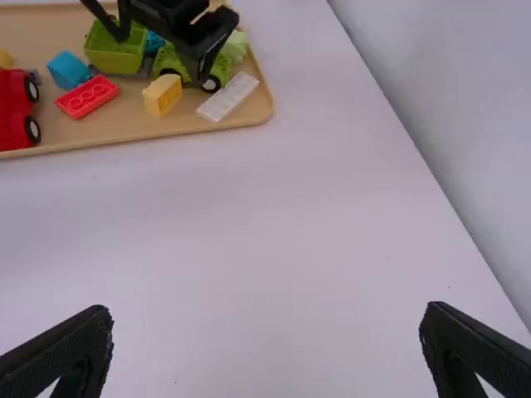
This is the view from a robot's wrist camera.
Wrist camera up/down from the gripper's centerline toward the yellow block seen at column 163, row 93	Up.
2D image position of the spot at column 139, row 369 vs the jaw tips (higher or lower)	Lower.
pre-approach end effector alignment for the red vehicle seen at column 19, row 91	Left: 261 mm; up: 30 mm.
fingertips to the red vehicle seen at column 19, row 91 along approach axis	284 mm.
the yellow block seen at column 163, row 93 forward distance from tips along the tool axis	320 mm.
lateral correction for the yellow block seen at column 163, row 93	Left: 121 mm.
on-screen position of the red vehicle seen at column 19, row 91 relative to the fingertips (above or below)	Above.
